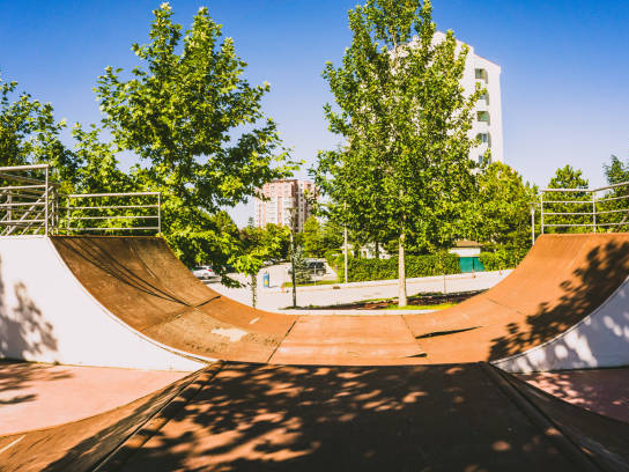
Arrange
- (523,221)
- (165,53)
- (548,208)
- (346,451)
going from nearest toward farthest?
(346,451) < (165,53) < (548,208) < (523,221)

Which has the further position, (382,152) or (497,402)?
(382,152)

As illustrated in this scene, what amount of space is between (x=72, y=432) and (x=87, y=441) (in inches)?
19.1

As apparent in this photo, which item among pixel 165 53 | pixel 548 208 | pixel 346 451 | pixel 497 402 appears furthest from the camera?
pixel 548 208

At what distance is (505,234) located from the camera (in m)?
39.4

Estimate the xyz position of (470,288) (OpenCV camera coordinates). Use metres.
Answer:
(13.83, 4.68, 30.49)

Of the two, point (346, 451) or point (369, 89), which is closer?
point (346, 451)

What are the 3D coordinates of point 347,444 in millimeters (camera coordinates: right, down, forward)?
(315, 1978, 3290)

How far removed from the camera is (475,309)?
8.49 metres

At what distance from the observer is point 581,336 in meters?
5.80

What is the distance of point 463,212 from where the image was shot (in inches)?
596

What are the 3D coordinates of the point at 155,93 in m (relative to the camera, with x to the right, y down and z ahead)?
(-4.79, -4.31, 10.67)

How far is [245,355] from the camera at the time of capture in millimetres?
6259

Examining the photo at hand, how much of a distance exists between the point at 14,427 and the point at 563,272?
32.7ft

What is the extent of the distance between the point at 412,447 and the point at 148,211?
1033cm

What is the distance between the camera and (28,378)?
19.2 ft

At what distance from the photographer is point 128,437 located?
3402 mm

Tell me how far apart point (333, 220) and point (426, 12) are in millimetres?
11725

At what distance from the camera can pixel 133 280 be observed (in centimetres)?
764

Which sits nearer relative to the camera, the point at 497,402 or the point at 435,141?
the point at 497,402

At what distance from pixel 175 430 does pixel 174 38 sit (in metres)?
12.0

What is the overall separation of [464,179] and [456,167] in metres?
0.76

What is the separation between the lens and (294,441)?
3386 mm
